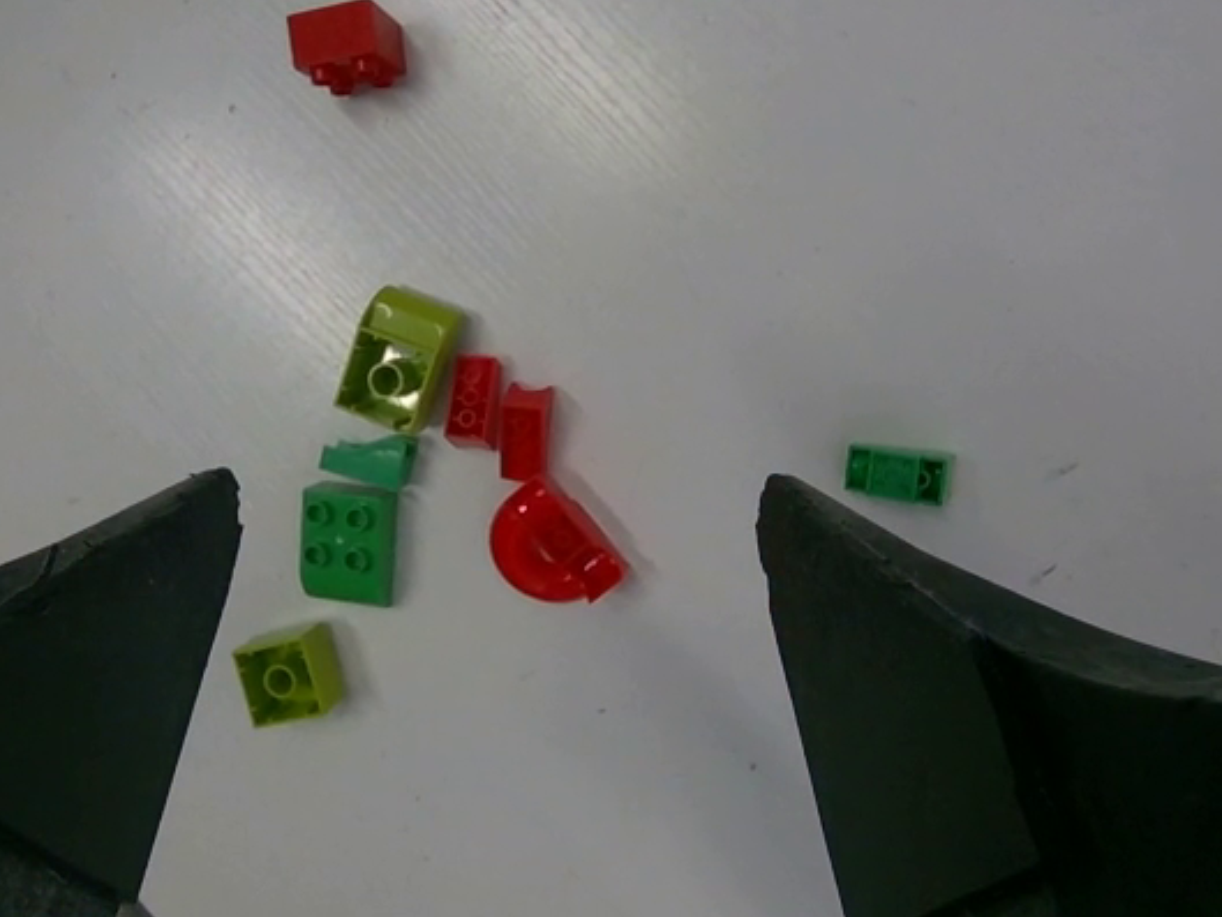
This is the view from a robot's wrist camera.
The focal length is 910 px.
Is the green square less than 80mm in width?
yes
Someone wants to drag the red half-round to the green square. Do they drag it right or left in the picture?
left
